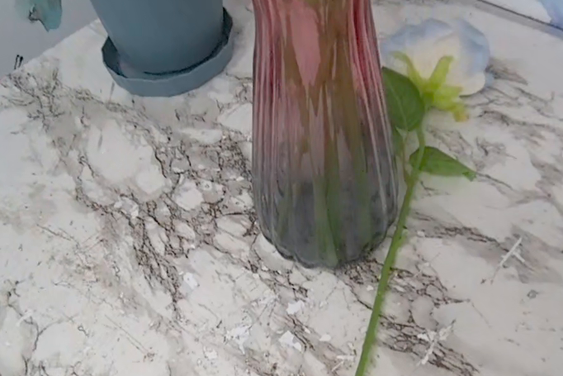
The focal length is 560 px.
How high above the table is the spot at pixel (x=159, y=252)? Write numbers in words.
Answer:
Zero centimetres
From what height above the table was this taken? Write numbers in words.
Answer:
Thirty-two centimetres
